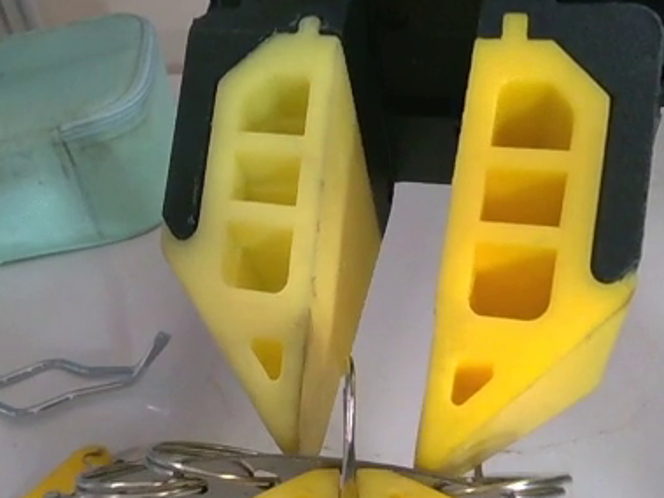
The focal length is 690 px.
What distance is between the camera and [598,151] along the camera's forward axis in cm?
9.3

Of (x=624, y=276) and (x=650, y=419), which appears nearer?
(x=624, y=276)

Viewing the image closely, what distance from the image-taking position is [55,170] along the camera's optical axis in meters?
0.431

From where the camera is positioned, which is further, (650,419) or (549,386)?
(650,419)

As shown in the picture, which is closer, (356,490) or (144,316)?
(356,490)

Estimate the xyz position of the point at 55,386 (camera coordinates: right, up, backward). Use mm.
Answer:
(-143, -71, -357)

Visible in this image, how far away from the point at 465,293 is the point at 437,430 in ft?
0.061

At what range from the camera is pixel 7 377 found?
364 millimetres

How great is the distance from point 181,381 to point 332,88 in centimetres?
27.0

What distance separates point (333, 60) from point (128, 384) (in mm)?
283

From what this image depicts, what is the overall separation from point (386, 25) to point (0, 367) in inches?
12.98

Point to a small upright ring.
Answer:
[351,404]

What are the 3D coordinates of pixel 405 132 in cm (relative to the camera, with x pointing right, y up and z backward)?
(1.6, 2.5, -15.1)

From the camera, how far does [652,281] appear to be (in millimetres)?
366

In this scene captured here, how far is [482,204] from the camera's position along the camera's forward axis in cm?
9.6

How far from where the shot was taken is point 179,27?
0.786 meters

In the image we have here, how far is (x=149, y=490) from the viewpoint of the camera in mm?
105

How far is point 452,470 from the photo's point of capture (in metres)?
0.093
